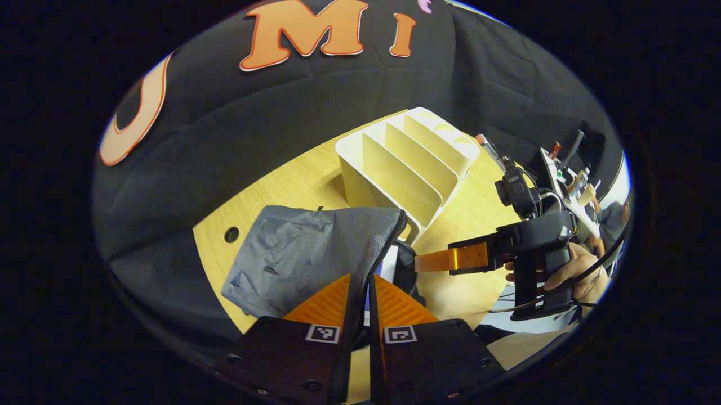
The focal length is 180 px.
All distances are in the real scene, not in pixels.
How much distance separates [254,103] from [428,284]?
66.0cm

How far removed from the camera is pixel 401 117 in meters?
0.447

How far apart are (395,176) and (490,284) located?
1.385ft

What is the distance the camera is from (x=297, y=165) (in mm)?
603

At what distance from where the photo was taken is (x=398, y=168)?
380 millimetres

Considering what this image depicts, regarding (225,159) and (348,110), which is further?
(348,110)

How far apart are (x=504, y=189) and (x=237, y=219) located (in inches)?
24.70

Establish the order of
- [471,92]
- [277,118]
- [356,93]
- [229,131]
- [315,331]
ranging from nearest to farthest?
[315,331], [229,131], [277,118], [356,93], [471,92]

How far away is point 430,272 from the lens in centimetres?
38.3

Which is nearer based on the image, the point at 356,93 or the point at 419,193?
the point at 419,193

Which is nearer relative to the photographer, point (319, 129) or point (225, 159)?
point (225, 159)

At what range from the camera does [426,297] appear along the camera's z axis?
0.348 m

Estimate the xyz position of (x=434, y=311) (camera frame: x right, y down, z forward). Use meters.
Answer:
(0.175, 0.277, 0.325)

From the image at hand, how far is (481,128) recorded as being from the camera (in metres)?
0.957

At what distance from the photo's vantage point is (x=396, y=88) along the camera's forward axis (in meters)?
0.640

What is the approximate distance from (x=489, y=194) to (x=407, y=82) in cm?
67.7

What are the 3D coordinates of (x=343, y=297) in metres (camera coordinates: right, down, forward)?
(-0.010, 0.067, 0.102)

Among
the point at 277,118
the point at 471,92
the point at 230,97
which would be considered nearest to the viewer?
the point at 230,97

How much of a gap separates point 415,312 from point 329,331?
1.97 inches

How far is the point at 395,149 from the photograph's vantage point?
1.500ft

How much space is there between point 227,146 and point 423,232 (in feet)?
1.927

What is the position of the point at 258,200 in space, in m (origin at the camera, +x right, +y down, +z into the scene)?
(-0.326, -0.023, 0.517)

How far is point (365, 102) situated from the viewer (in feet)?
2.022
